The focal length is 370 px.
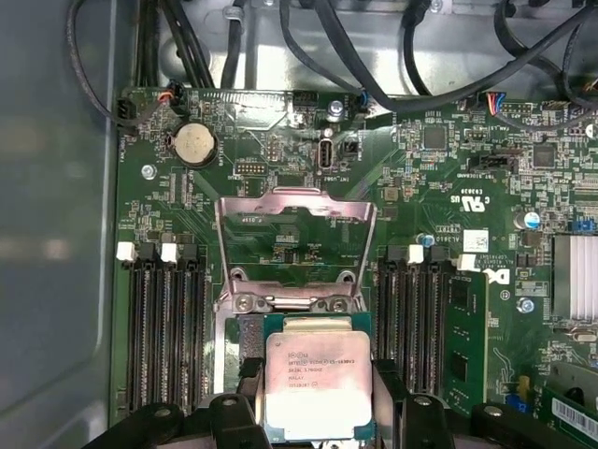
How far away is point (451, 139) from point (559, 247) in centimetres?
7.7

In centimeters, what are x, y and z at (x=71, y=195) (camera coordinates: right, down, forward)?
(-9.4, -1.4, 15.4)

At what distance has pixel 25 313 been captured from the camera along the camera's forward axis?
12.9cm

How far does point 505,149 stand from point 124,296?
20.7 cm

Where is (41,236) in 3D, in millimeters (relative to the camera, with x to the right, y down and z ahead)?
(-94, 3, 136)

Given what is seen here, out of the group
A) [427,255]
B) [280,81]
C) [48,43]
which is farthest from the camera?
[280,81]

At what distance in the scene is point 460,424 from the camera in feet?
0.348

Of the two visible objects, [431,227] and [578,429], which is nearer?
[578,429]

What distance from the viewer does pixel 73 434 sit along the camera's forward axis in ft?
0.525

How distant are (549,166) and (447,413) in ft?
0.489

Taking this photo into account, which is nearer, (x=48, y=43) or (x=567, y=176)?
(x=48, y=43)

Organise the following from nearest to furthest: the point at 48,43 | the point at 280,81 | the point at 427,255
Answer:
the point at 48,43, the point at 427,255, the point at 280,81

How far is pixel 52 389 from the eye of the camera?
0.472ft

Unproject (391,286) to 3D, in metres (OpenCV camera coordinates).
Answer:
(0.047, 0.029, 0.185)

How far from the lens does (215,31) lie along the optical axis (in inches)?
8.17

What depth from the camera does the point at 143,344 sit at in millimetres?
184

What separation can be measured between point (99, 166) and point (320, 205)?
0.356 feet

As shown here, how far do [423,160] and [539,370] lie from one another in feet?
0.406

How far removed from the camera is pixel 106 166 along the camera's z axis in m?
0.181

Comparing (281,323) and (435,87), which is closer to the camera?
(281,323)

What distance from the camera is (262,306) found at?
18.1 centimetres

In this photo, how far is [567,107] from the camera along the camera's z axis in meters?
0.193

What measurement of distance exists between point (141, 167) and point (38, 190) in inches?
2.33
